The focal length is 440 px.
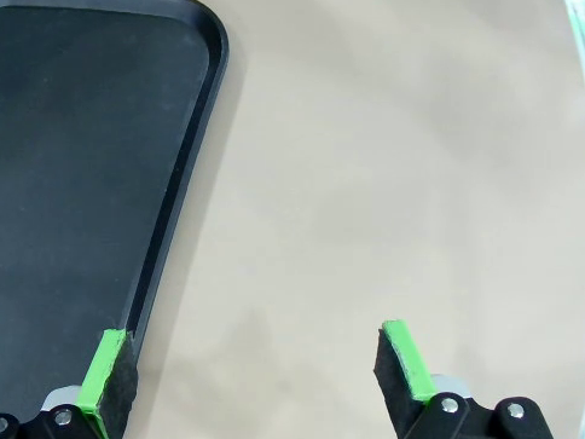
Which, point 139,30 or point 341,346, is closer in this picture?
point 341,346

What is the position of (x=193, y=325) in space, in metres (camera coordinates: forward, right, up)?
(0.237, -0.055, -0.060)

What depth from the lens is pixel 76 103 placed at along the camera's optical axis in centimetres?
26.5

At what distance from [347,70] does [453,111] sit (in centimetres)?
8.3

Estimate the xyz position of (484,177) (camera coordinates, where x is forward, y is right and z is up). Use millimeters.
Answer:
(286, 135, 29)

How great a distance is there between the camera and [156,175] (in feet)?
0.842

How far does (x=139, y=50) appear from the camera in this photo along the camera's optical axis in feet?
0.923

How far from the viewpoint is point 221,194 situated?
0.261 meters

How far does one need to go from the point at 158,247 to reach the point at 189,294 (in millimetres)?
32

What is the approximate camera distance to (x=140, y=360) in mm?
227

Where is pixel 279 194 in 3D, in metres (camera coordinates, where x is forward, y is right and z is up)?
(0.265, -0.008, 0.015)

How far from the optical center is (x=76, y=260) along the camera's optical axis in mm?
236

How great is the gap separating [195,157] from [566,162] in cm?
28.1

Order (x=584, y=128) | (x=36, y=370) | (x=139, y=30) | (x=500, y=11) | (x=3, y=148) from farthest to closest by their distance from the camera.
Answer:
(x=500, y=11) → (x=584, y=128) → (x=139, y=30) → (x=3, y=148) → (x=36, y=370)

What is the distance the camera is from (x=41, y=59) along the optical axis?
27.3 centimetres

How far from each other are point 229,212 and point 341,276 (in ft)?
0.251

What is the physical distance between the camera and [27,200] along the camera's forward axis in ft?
0.795

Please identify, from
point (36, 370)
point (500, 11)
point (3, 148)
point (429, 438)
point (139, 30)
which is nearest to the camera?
point (429, 438)

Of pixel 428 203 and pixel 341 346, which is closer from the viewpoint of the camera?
pixel 341 346

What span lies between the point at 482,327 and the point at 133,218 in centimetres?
22.7

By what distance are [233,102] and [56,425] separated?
9.15 inches

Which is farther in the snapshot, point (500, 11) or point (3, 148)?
point (500, 11)

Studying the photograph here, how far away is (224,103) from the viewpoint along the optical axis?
279mm
